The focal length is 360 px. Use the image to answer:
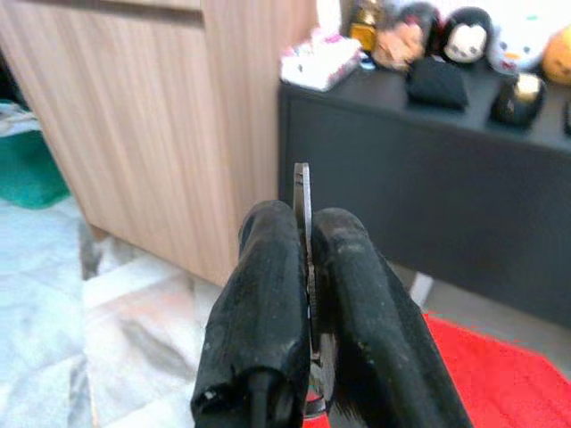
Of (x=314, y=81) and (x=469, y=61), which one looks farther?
(x=469, y=61)

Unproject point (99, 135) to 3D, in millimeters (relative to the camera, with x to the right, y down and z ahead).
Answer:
(-394, -158, 779)

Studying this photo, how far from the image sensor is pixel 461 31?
29.52 inches

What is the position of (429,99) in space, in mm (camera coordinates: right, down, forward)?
(256, -190, 627)

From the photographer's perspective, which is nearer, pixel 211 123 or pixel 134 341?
pixel 211 123

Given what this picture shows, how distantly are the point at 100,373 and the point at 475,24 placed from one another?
112.3 centimetres

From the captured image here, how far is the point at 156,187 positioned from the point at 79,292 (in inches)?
17.82

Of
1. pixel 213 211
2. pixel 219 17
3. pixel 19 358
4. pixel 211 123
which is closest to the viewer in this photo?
pixel 219 17

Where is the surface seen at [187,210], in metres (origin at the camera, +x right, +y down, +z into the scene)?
(-0.205, 0.005, 0.782)

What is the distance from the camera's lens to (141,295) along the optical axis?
3.263 feet

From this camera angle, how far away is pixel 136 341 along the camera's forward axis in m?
0.891

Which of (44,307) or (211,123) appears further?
(44,307)

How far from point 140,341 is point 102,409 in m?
0.162

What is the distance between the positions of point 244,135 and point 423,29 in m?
0.436

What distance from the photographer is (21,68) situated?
77.5cm

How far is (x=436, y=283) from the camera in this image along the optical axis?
40.42 inches

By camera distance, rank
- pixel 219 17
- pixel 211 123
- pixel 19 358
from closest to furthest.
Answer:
pixel 219 17, pixel 211 123, pixel 19 358

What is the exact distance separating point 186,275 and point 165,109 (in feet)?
1.866

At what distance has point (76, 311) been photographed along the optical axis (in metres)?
0.953

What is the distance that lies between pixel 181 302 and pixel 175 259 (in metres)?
0.128

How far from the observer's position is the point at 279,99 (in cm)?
70.1

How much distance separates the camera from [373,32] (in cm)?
80.7

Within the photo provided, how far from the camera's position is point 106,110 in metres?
0.712
